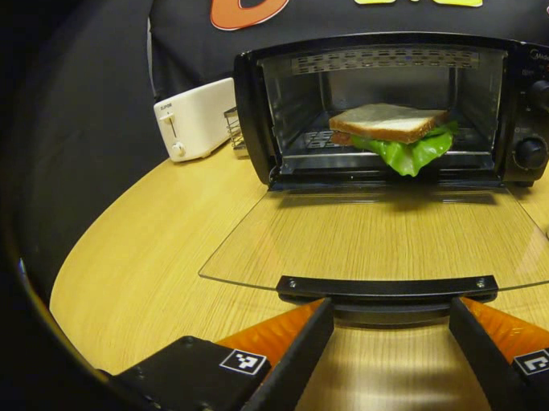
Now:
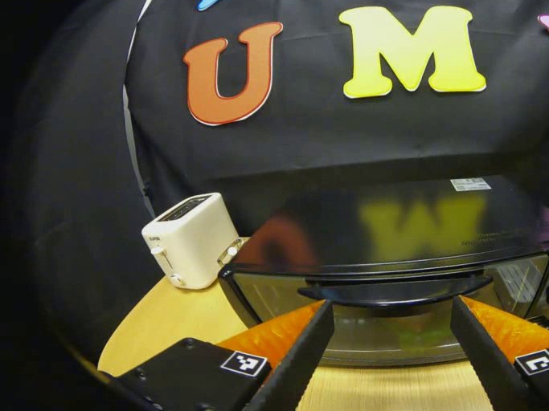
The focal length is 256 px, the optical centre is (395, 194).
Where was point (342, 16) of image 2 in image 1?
out of view
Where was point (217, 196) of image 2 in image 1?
[229, 79]
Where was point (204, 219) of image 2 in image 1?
[216, 93]
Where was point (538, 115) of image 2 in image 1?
[530, 32]
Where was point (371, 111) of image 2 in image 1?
[377, 15]
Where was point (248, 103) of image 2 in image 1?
[268, 10]
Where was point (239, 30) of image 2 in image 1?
out of view
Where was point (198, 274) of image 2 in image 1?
[201, 141]
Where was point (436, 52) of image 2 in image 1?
out of view
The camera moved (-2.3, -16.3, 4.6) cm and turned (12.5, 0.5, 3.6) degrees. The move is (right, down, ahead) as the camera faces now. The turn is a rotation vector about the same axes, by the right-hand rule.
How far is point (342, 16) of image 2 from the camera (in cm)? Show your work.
Same point in image 1: out of view, so can't triangulate
Depth ≈ 42.1 cm
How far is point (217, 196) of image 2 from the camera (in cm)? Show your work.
Same point in image 1: (229, 79)
Lens distortion: too large to triangulate
Depth ≈ 42.4 cm
